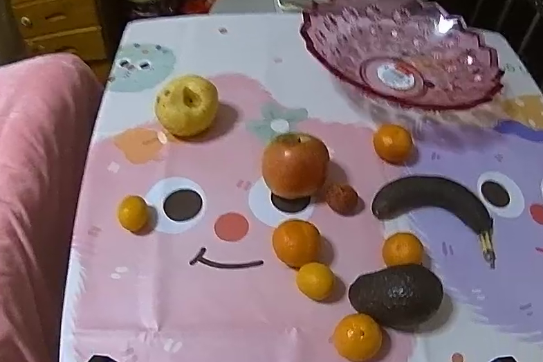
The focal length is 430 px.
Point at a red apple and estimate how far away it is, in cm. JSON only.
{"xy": [294, 159], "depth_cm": 39.8}
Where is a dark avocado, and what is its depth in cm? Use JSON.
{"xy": [398, 297], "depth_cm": 34.4}
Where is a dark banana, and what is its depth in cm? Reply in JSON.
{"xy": [405, 194], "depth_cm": 42.9}
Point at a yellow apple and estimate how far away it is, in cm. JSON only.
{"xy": [187, 103], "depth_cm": 43.8}
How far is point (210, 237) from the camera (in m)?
0.409
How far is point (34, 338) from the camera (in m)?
0.551
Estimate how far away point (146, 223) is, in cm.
41.1
